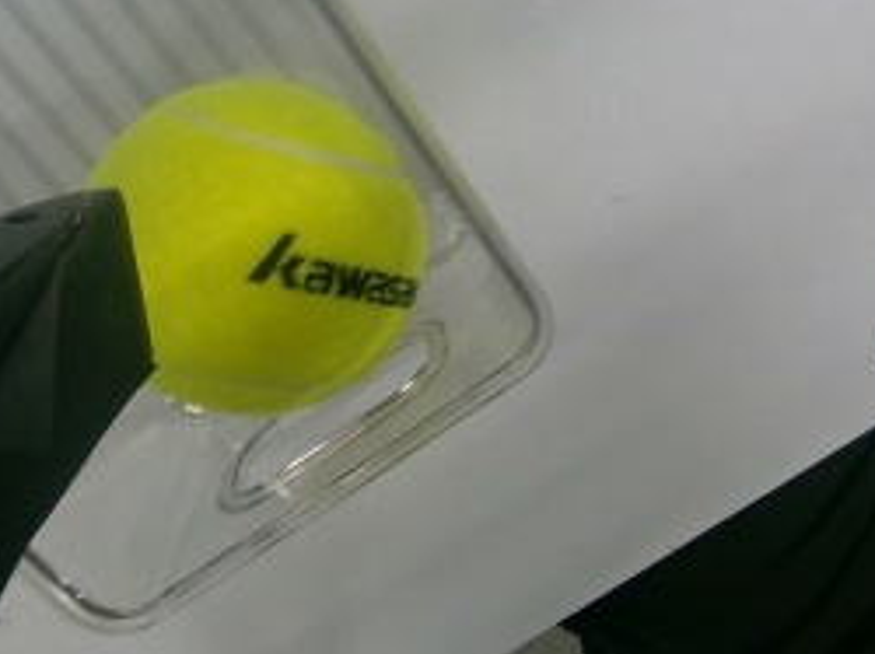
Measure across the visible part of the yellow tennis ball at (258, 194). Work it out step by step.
Actual size ≈ 6.3 cm
Opposite edges: (225, 81), (319, 400)
Size in the image = √((319 − 225)² + (400 − 81)²) = 333 px
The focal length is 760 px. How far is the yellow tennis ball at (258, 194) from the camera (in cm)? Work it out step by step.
Distance = focal length × actual size / size in the image = 760 × 6.3 / 333 = 14.4 cm
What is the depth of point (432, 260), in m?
0.200
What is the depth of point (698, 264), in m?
0.213
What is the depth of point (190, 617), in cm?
22.0
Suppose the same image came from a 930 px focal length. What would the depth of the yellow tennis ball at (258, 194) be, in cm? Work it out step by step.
Distance = focal length × actual size / size in the image = 930 × 6.3 / 333 = 17.6 cm
